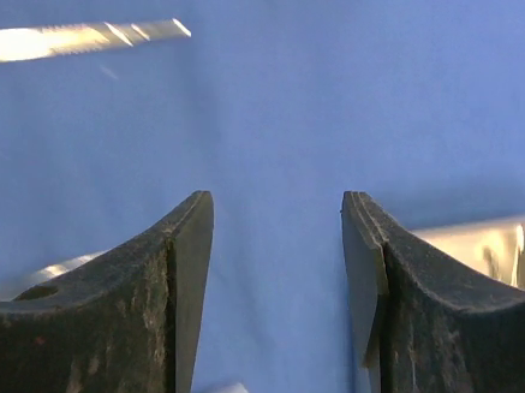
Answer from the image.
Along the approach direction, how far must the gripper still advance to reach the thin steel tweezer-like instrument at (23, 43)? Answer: 10.2 centimeters
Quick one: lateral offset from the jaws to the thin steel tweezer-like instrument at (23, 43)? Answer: 12.5 centimeters to the left
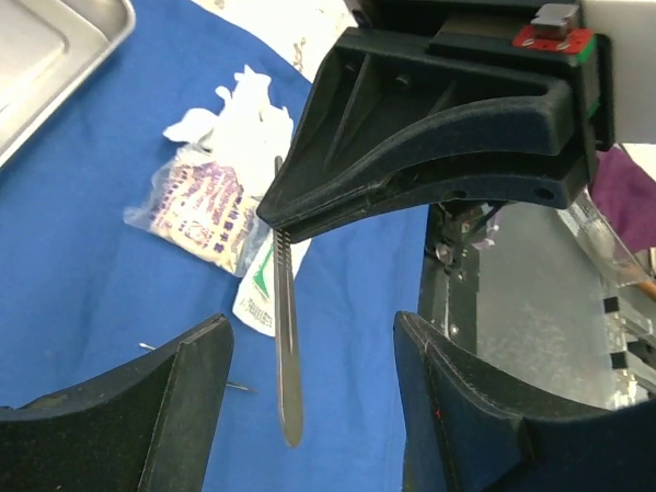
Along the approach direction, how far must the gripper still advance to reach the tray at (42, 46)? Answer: 25.6 centimeters
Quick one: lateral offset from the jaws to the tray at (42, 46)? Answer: 21.1 centimeters to the left
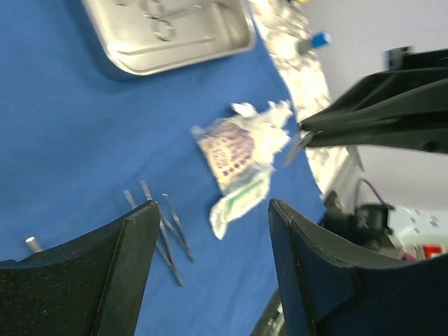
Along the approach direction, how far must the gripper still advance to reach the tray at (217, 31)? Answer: 34.6 centimeters
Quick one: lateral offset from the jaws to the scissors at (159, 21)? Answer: 7.4 centimeters to the left
